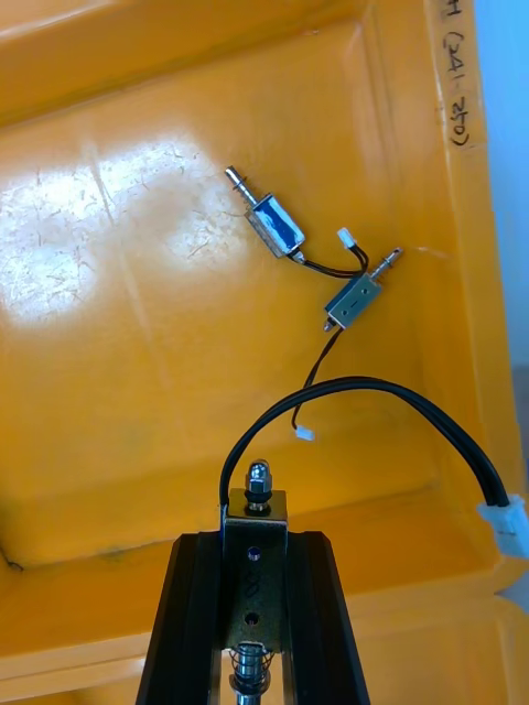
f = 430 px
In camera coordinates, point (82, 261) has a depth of 24.4 cm.
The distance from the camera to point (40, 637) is 25.0 cm.
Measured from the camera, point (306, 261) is 23.8 cm away.
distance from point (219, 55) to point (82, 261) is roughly 12.9 cm
